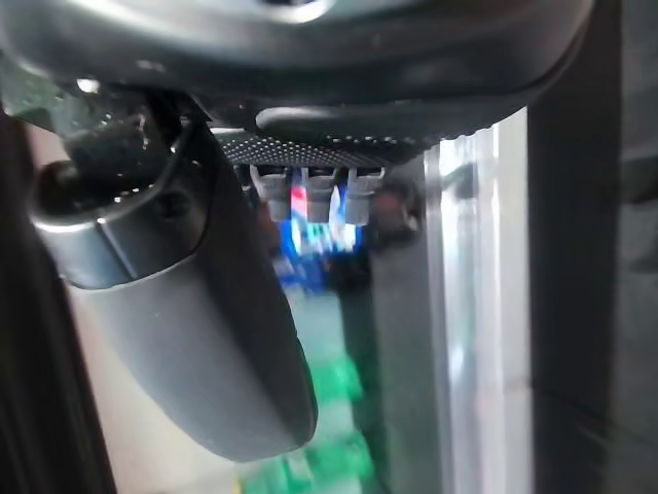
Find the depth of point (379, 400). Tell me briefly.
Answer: Looks like 45.7 cm.
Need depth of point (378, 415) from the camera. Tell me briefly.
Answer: The depth is 45.5 cm.
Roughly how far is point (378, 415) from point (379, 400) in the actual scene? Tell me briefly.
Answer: Around 2.0 cm.
